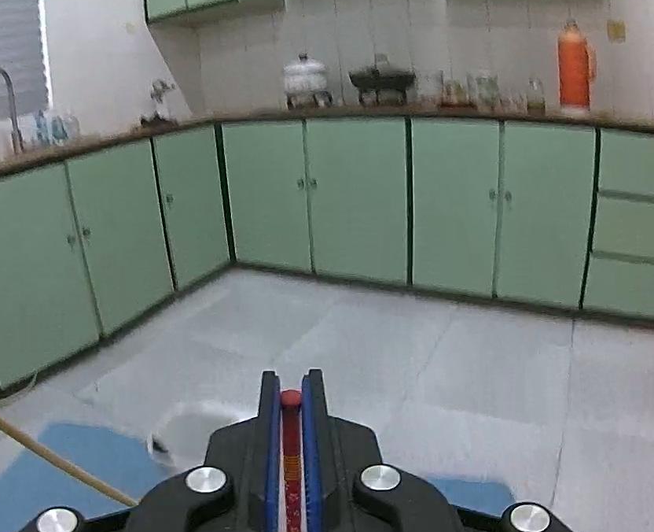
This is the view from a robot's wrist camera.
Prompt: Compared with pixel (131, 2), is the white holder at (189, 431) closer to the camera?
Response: yes

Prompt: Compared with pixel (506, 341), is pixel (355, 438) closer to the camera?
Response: yes

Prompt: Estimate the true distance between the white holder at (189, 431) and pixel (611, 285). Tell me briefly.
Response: 5.6 feet

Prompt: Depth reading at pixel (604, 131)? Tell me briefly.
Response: Roughly 4.7 feet.

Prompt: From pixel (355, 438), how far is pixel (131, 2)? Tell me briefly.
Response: Around 9.0 feet, point to point.

